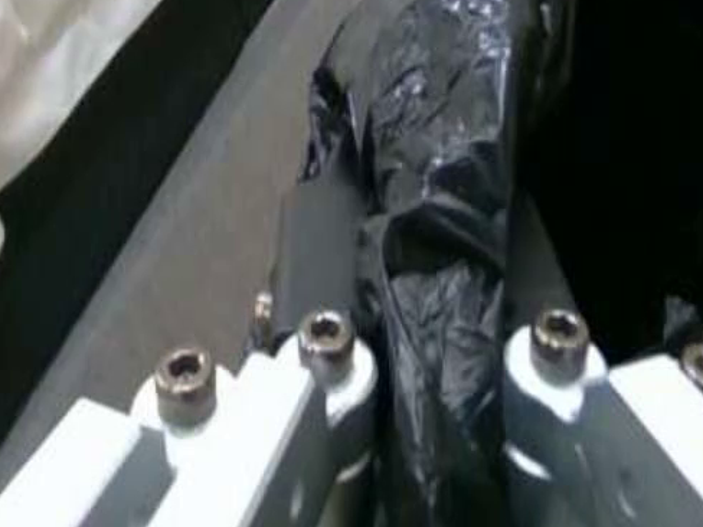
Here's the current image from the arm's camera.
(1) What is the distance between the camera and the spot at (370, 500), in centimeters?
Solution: 10.1
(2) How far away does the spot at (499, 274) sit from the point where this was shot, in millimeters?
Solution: 101
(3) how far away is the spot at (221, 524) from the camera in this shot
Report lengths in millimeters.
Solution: 72
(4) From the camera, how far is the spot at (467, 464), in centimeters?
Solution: 9.4
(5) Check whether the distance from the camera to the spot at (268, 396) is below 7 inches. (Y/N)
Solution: Y.
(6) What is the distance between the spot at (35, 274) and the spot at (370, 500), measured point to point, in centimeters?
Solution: 41.3
